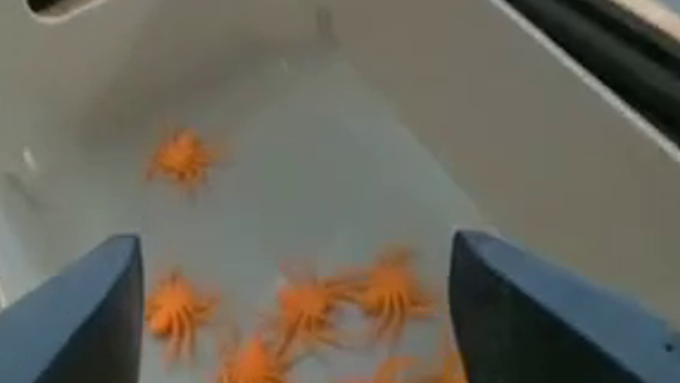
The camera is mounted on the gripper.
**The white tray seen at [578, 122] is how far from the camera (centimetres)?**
17.8 centimetres

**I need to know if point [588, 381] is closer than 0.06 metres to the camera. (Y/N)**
N

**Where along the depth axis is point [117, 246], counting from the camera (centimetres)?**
9.7 centimetres

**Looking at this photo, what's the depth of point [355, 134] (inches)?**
10.4 inches

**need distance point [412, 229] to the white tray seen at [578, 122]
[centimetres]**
7.6 centimetres

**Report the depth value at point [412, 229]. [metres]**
0.243 metres

